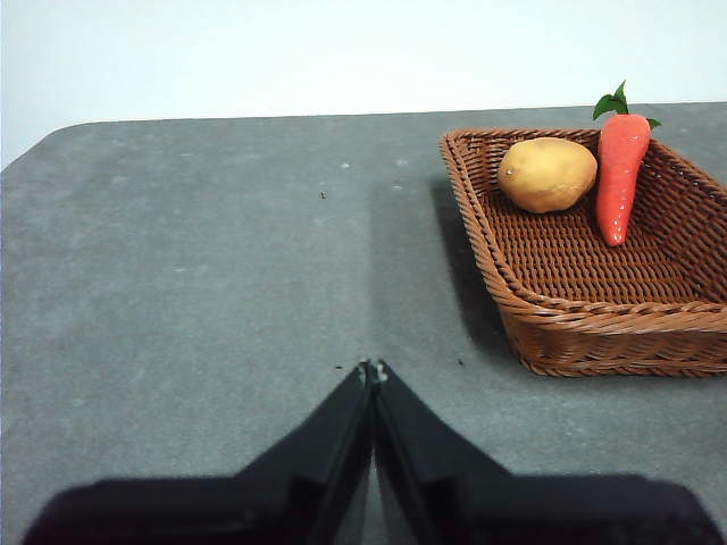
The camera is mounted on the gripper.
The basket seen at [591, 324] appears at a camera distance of 253 millimetres.
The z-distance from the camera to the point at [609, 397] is 287 millimetres.
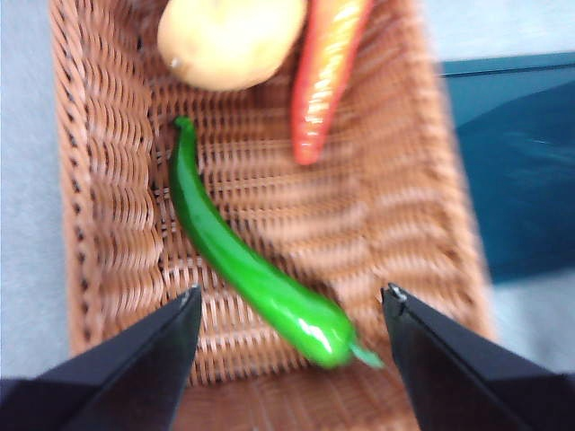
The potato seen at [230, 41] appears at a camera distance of 226 millimetres.
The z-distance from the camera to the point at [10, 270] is 239 millimetres.
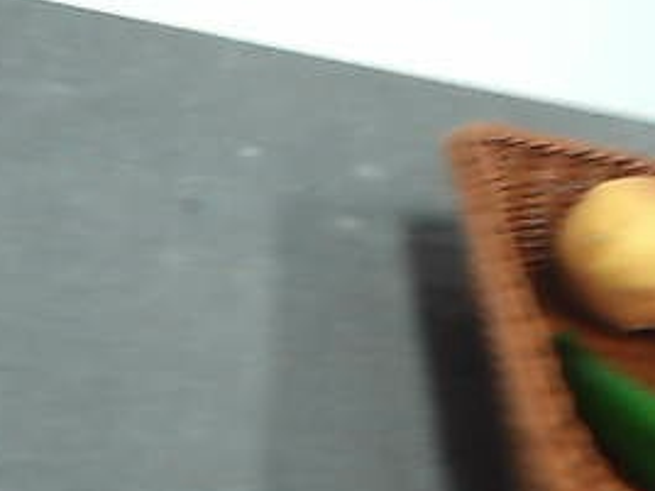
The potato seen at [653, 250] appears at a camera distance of 440 millimetres.
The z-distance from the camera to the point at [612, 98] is 807 millimetres.
